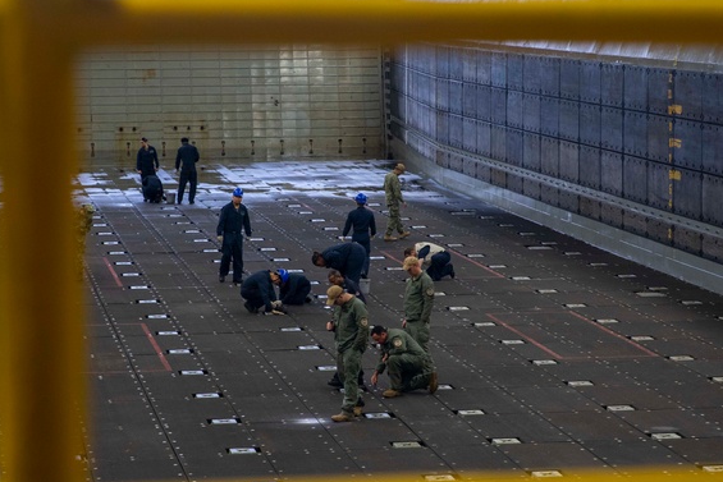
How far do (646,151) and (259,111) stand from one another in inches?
830

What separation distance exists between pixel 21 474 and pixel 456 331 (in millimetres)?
18264

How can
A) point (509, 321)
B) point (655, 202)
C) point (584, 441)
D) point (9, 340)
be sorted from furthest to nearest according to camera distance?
point (655, 202), point (509, 321), point (584, 441), point (9, 340)

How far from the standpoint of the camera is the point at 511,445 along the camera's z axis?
47.8ft

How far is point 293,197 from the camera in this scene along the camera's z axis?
3489 cm

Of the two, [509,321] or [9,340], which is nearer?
[9,340]

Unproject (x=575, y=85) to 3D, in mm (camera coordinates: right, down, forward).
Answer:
(4088, -2987, 27951)

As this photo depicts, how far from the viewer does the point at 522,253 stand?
26477 millimetres

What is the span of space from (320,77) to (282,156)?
2.74 m

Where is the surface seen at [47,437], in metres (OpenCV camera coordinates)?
(-0.40, 0.25, 1.84)

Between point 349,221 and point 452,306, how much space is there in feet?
8.06

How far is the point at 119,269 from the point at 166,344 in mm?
5855

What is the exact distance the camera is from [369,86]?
4474 cm

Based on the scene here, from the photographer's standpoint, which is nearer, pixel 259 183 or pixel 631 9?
pixel 631 9

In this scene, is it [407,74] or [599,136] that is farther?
[407,74]

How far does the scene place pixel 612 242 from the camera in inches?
1040

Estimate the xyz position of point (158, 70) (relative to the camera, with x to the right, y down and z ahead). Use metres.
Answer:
(-6.21, -5.19, 44.50)

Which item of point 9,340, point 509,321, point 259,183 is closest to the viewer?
point 9,340

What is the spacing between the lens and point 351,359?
50.4 feet

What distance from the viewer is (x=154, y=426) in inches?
604

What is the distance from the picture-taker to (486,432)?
1509 centimetres

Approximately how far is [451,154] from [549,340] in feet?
56.5

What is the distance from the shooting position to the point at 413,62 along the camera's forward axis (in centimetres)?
3893
